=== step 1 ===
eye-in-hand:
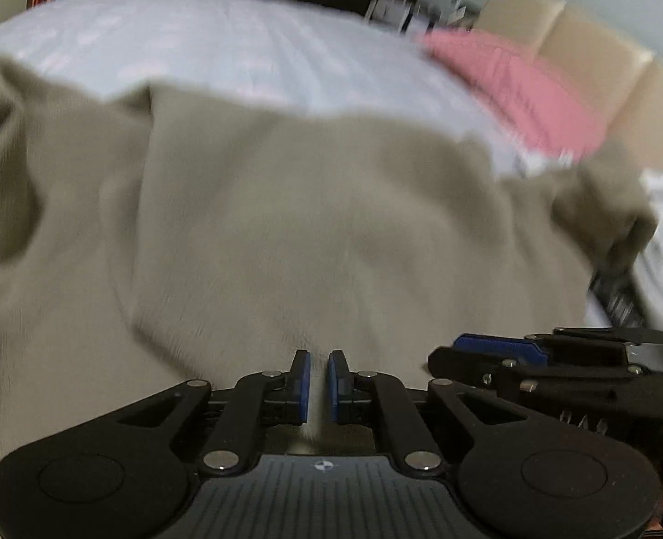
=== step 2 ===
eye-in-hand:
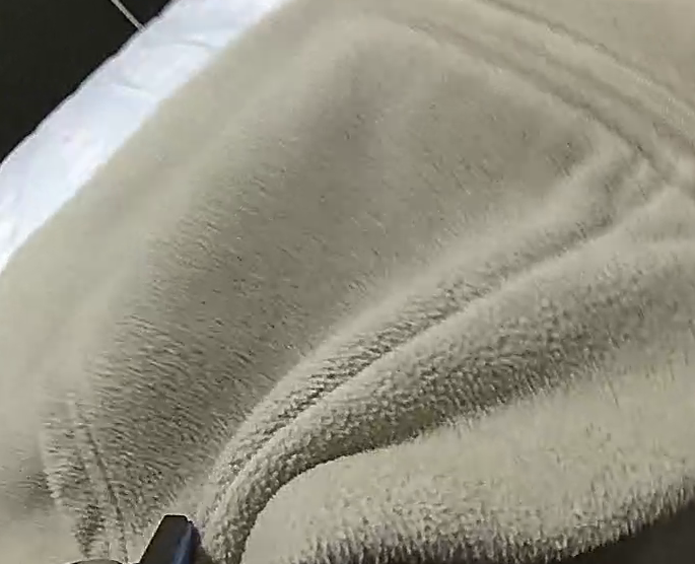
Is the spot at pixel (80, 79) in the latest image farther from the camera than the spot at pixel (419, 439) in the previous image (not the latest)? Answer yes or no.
Yes
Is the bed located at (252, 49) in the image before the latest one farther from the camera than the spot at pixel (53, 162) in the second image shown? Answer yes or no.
No
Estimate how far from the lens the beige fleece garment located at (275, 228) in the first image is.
Roughly 7.0 inches
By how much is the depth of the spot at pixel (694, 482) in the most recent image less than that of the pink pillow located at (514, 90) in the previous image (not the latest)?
24.9 inches
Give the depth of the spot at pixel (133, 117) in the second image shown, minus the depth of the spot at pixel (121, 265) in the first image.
31.4 inches
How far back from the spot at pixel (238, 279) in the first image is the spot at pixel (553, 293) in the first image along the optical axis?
Roughly 5.3 inches
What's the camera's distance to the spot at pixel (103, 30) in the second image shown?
Roughly 91.1 inches
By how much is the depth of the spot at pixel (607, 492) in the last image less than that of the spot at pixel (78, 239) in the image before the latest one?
2.4 inches
